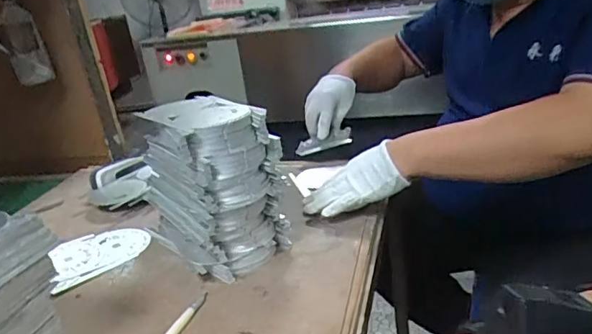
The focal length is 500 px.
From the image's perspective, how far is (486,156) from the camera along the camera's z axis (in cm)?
64.7

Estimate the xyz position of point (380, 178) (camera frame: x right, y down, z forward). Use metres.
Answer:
(0.117, 0.016, 0.697)

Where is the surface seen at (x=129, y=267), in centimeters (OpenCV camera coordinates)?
(-22.7, 13.7, 69.1)

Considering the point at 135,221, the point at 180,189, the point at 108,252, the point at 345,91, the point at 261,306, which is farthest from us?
the point at 345,91

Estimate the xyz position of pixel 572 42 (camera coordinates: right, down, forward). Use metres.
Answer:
(0.375, -0.168, 0.678)

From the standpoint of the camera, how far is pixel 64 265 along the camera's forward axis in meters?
0.707

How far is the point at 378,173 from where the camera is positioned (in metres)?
0.703

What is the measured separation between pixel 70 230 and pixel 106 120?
1.167 ft

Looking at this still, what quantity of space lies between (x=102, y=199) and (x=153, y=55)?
1.311 metres

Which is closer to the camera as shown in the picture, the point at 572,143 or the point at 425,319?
the point at 572,143

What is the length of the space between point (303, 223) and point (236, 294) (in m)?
0.175

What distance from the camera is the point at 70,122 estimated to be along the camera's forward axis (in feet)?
3.823

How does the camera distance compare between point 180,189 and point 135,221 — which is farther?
point 135,221

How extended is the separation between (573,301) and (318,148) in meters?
0.640

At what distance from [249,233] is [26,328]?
0.261m

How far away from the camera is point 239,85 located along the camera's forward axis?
2.009 m

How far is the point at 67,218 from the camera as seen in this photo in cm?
84.7

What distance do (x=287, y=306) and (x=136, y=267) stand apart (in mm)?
246

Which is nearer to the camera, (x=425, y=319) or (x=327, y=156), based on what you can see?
(x=327, y=156)

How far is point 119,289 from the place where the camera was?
25.49 inches

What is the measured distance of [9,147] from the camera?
1.273 meters

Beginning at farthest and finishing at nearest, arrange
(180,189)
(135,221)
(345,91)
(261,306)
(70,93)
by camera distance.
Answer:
1. (70,93)
2. (345,91)
3. (135,221)
4. (180,189)
5. (261,306)

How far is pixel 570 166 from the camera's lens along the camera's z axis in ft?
2.120
